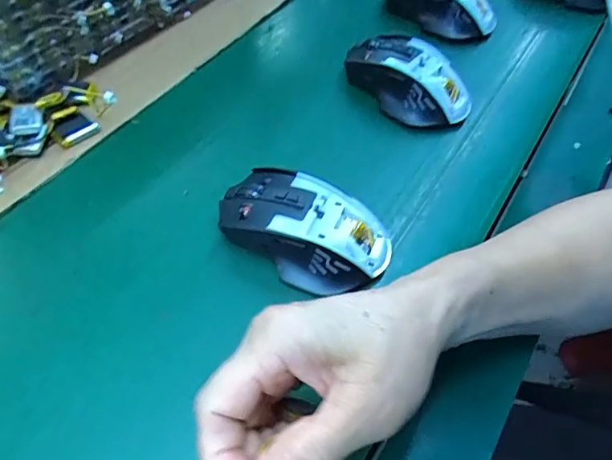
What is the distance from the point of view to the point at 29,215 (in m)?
0.328

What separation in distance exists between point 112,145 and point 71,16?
106 mm

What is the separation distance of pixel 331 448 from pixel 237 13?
473 millimetres

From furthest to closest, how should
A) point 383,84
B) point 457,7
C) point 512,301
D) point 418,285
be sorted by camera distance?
1. point 457,7
2. point 383,84
3. point 512,301
4. point 418,285

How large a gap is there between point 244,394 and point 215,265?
0.143m

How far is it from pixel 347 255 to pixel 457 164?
14.1cm

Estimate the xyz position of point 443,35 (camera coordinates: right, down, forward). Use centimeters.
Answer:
(13.6, -19.1, 46.2)

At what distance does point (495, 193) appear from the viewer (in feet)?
1.197

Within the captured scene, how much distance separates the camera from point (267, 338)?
0.182 metres

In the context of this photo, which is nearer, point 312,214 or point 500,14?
point 312,214

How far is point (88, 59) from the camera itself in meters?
0.392

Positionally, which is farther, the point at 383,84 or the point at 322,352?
the point at 383,84

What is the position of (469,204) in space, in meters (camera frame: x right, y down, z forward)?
(0.124, -0.019, 0.357)

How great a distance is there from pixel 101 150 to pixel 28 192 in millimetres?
59

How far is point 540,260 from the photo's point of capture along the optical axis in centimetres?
23.7

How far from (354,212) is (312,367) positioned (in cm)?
14.6

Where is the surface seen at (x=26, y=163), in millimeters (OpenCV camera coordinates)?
(-206, -49, 345)

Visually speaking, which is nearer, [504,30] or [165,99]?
[165,99]

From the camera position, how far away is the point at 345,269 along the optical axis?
29.4 centimetres

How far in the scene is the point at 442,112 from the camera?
0.387 m

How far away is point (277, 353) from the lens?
0.178 metres

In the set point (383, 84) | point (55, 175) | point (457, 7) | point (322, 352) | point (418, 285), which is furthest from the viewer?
point (457, 7)

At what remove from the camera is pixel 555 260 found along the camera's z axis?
0.786 ft
